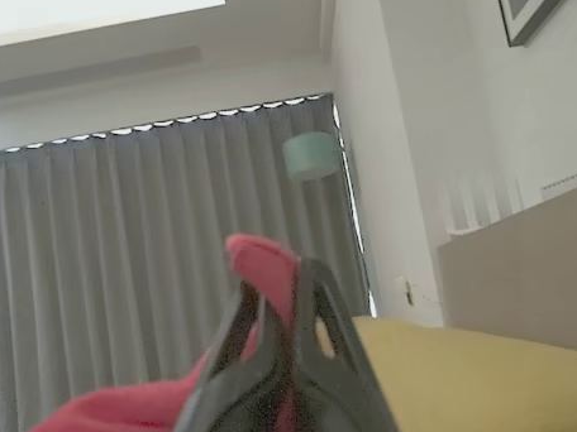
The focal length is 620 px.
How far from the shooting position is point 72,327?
3.890 metres

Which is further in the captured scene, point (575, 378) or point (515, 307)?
point (515, 307)

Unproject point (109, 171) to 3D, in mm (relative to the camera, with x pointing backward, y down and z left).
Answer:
(-4071, -292, 1171)

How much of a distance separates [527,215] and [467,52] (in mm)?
1041

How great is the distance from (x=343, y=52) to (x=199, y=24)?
88.2 centimetres

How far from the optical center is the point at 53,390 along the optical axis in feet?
12.446

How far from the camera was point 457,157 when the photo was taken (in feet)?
6.395

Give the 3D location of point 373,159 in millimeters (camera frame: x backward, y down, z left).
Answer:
(-2774, -248, -378)

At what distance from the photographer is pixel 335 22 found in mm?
3336

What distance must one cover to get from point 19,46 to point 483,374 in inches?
132.95

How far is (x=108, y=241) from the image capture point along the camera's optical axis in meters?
3.981

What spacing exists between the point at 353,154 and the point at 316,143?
0.211 m

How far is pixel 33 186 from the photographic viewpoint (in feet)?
13.356

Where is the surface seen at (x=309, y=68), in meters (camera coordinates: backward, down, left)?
(-4.106, -0.964, -0.136)

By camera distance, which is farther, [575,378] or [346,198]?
[346,198]

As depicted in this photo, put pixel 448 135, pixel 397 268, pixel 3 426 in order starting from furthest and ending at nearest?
pixel 3 426, pixel 397 268, pixel 448 135

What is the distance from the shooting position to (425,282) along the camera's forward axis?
204.8 centimetres

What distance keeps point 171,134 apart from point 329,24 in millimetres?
1251

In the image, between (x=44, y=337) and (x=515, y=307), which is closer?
(x=515, y=307)

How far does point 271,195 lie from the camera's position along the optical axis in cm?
400.3

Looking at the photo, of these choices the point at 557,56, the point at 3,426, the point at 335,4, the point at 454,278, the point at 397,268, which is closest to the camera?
the point at 557,56

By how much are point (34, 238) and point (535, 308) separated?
3542 millimetres

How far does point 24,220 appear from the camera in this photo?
403.0 cm
